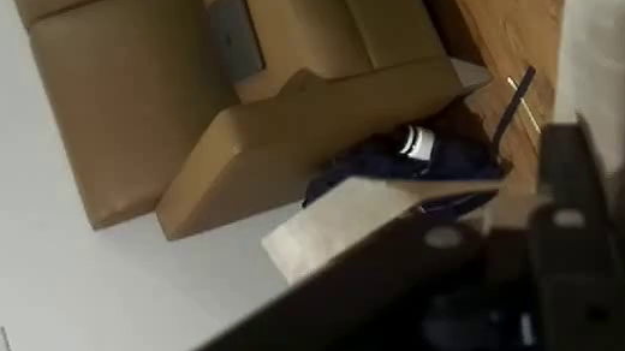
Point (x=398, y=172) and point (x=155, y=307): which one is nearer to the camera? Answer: Point (x=398, y=172).
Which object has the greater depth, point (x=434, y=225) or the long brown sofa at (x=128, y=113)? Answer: The long brown sofa at (x=128, y=113).
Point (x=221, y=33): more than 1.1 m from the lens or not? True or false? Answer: True.
